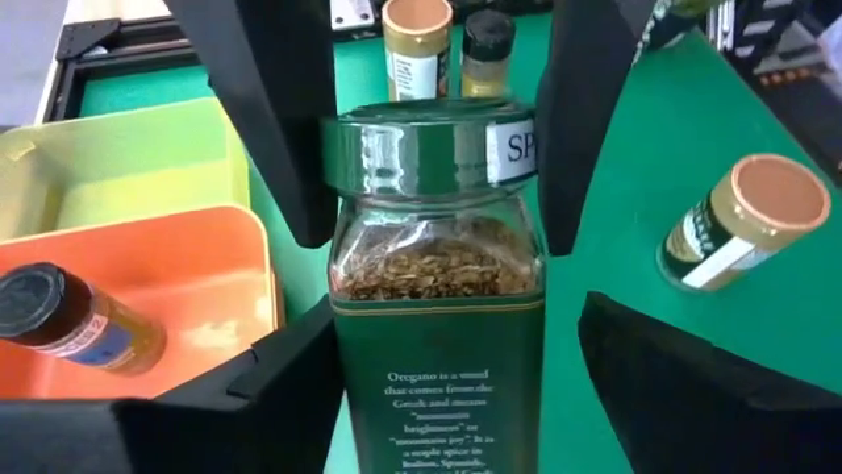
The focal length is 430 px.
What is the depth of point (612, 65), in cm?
6.1
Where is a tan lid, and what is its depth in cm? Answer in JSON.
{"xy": [782, 192], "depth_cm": 26.6}
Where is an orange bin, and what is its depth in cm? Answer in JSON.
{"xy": [179, 263], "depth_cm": 33.3}
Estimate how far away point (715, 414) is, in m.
0.062
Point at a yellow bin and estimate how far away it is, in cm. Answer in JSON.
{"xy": [150, 162], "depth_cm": 39.7}
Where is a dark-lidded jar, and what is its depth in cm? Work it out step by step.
Position in the image: (437, 263)
Opposite edges: (331, 293), (544, 284)
Span in the image = √((544 - 331)² + (293 - 284)²) = 213 px
True span ≈ 4.0 cm
Distance = focal length · true span / span in the image = 430 · 4.0 / 213 = 8.1 cm
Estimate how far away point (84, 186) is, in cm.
39.5
